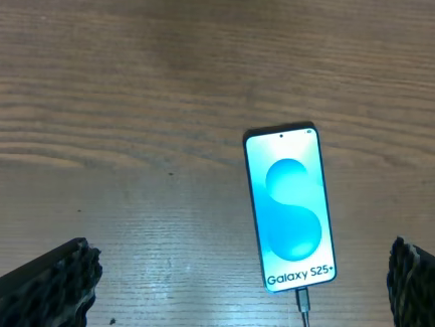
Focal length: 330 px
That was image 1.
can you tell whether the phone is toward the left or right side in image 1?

right

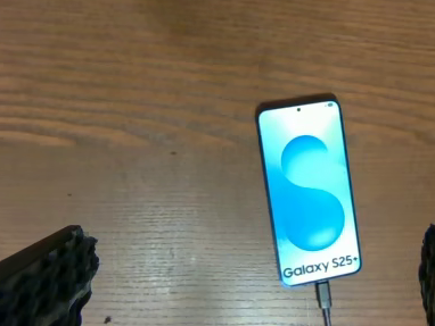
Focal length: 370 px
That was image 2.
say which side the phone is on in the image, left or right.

right

